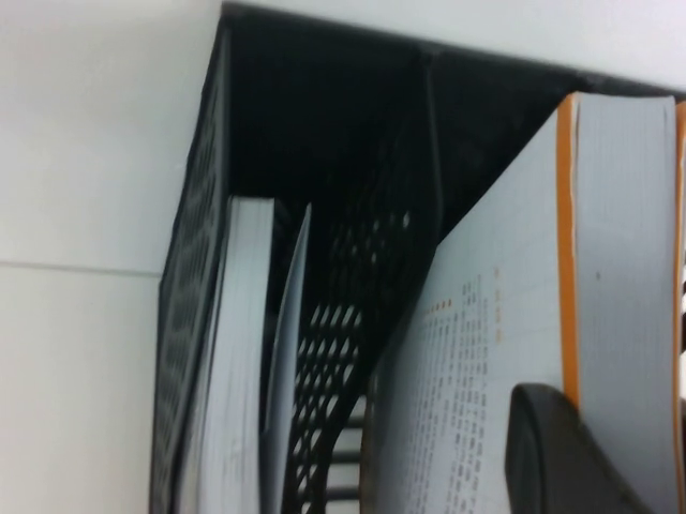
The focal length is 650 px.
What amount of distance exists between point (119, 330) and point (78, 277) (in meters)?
0.051

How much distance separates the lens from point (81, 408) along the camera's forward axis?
0.454 meters

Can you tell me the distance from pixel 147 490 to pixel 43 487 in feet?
0.215

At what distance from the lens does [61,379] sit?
45.8 centimetres

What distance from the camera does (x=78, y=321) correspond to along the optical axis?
479 millimetres

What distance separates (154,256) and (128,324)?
0.190 ft

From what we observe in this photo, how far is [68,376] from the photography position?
46.1 centimetres

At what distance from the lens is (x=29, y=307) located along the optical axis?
471 millimetres

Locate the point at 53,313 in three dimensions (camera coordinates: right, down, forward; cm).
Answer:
(-20.8, 3.5, 47.5)

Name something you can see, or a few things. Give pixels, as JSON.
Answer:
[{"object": "stand", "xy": [322, 127]}, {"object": "book", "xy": [481, 322]}]

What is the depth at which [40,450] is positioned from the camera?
1.423ft

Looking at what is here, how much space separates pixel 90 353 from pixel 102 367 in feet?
0.044

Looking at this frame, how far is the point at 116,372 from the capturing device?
0.473 m

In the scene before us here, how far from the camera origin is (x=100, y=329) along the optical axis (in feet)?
1.583

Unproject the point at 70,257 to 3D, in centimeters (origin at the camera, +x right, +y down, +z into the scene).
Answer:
(-19.8, -0.6, 48.0)
